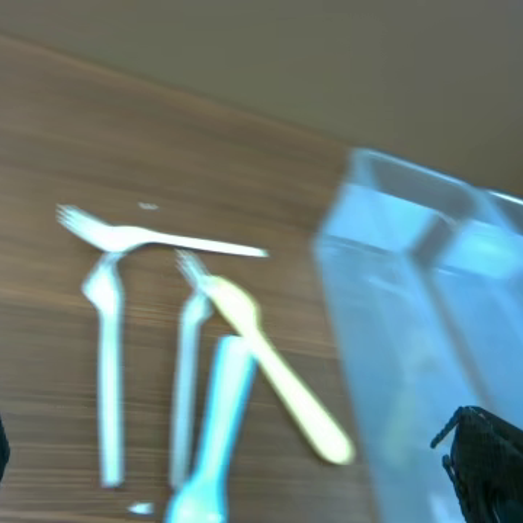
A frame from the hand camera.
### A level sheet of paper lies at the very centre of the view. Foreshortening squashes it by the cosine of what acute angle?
53 degrees

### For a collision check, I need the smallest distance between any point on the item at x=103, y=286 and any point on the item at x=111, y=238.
13 mm

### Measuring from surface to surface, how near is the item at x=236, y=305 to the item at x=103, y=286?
49 mm

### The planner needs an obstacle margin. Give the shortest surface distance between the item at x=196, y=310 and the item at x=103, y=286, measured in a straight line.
24 mm

